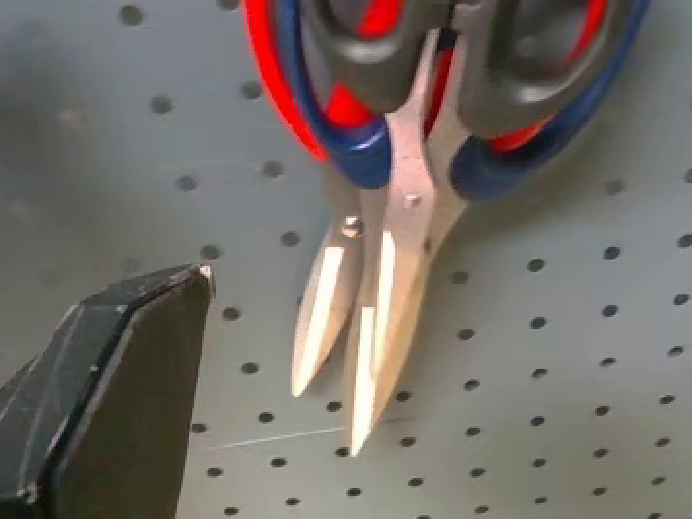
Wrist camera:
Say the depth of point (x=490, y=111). Looks like 0.164 meters.
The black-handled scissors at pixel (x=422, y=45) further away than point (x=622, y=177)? Nope.
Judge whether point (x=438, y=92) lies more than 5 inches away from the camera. Yep.
